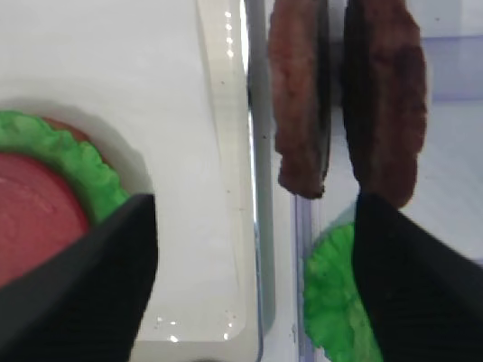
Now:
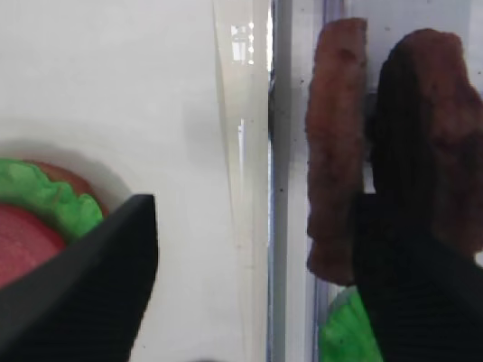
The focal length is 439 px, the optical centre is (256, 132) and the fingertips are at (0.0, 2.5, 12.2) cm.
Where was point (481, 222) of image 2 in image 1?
[416, 124]
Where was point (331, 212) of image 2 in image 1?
[292, 125]
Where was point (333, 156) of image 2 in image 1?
[289, 74]
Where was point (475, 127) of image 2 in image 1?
[406, 42]
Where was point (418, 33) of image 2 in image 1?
out of view
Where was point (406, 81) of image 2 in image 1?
[357, 16]
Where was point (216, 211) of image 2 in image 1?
[205, 158]
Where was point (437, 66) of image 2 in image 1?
out of view
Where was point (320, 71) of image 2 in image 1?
[279, 5]
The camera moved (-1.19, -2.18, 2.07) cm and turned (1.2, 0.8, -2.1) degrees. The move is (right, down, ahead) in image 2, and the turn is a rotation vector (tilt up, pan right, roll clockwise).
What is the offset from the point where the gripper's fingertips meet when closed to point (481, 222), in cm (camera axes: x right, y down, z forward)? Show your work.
Match in image 1: (416, 124)
Lens distortion: small
Without the rotation = (416, 124) rotated by (-1.2, -0.8, 2.1) degrees = (409, 139)
Parallax in y = 139 − 222 = -83 px
Pixels from centre = 139 − 132 = 7 px
Depth = (focal length × move down − pixels from centre × move ahead) / parallax = (439 × (-2.18) − 7 × 2.07) / (-83) = (-957.02 − 14.49) / (-83) = -971.51 / (-83) = 11.7 cm
Right of the camera = (x − centre x) × depth / focal length = (481 − 256) × 11.7 / 439 = 6.0 cm
Down from the camera = (y − centre y) × depth / focal length = (222 − 132) × 11.7 / 439 = 2.4 cm
From the fingertips = (right, down, depth) − fingertips = (6.0, 2.4, 11.7) − (0.0, 2.5, 12.2) = (6.0, -0.1, -0.5) cm
Is that point where the fingertips would close? no
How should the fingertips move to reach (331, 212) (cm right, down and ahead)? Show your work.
Match in image 1: (292, 125)
Lens distortion: small
Without the rotation = (292, 125) rotated by (-1.2, -0.8, 2.1) degrees = (286, 135)
Parallax in y = 135 − 212 = -77 px
Pixels from centre = 135 − 132 = 3 px
Depth = (focal length × move down − pixels from centre × move ahead) / parallax = (439 × (-2.18) − 3 × 2.07) / (-77) = (-957.02 − 6.21) / (-77) = -963.23 / (-77) = 12.5 cm
Right of the camera = (x − centre x) × depth / focal length = (331 − 256) × 12.5 / 439 = 2.1 cm
Down from the camera = (y − centre y) × depth / focal length = (212 − 132) × 12.5 / 439 = 2.3 cm
From the fingertips = (right, down, depth) − fingertips = (2.1, 2.3, 12.5) − (0.0, 2.5, 12.2) = (2.1, -0.2, 0.3) cm
Is that point where the fingertips would close? maybe
